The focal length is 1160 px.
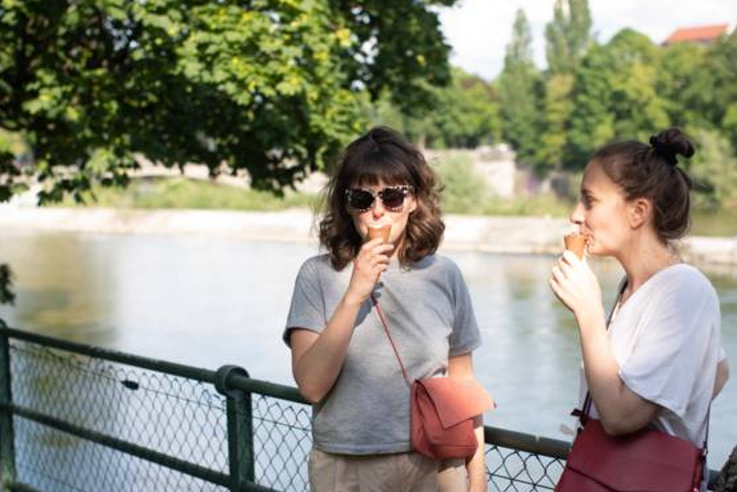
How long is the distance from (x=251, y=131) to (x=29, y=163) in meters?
3.30

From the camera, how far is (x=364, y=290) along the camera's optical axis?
7.92 feet

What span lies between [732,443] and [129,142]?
10.6m

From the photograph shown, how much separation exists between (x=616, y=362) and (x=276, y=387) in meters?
1.64

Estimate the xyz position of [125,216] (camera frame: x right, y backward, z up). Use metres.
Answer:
(-13.19, -63.17, 1.59)

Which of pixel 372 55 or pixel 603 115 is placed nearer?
pixel 372 55

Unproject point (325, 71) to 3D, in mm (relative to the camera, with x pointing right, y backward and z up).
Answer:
(-344, -9369, 1409)

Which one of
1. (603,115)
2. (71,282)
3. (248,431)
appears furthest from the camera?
(603,115)

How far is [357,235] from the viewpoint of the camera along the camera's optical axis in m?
2.65

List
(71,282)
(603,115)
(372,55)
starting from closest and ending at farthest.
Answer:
1. (372,55)
2. (71,282)
3. (603,115)

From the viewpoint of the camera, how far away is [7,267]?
12.4 meters

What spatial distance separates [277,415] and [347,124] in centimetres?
307

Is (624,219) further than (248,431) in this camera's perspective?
No

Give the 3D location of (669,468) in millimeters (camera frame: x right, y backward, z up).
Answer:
(523, -1988, -386)

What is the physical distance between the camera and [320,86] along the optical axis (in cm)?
948

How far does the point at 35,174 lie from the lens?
10.7 m

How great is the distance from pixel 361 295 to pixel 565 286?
0.49 metres

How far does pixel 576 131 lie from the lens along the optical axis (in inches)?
3119

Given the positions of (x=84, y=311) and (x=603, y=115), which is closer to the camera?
(x=84, y=311)

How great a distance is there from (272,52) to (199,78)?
0.65 meters

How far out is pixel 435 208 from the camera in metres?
2.69

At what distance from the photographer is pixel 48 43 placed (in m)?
9.80

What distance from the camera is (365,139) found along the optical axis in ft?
8.59
